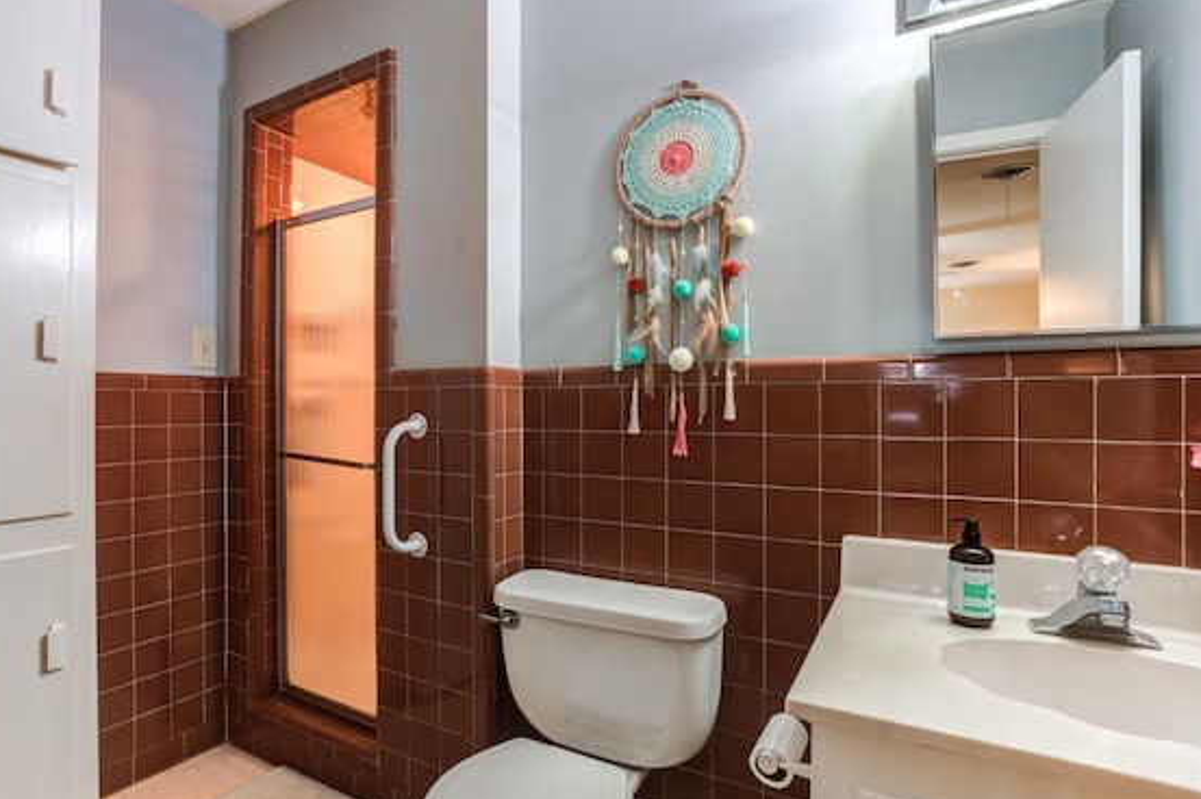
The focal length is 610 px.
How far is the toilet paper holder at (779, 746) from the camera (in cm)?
79.8
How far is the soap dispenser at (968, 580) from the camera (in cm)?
102.1
